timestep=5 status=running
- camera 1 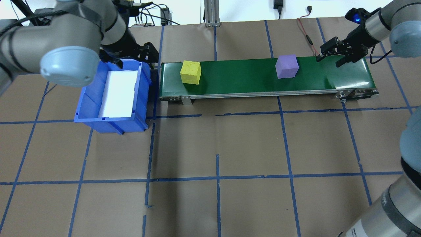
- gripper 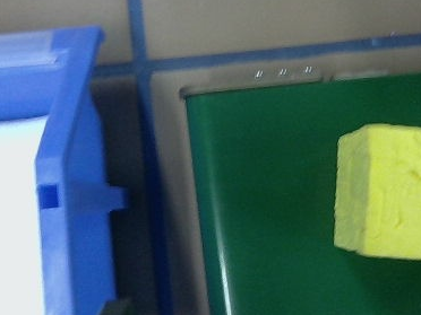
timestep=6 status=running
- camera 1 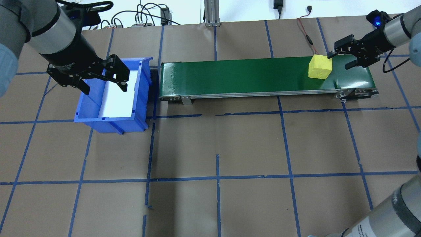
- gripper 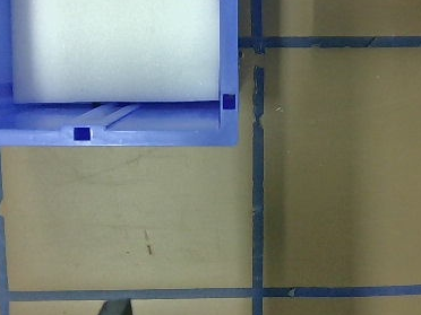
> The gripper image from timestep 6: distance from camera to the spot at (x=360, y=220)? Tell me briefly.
From the lens, the spot at (x=360, y=220) is about 486 millimeters away.
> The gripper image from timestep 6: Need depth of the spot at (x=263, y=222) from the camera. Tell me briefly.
The spot at (x=263, y=222) lies at roughly 492 millimeters from the camera.
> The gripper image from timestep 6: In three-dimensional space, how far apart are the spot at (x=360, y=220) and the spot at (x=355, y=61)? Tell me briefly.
Measured point to point, the spot at (x=360, y=220) and the spot at (x=355, y=61) are 149 millimeters apart.
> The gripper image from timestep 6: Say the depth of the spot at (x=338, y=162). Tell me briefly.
Looking through the camera, the spot at (x=338, y=162) is about 476 millimeters away.
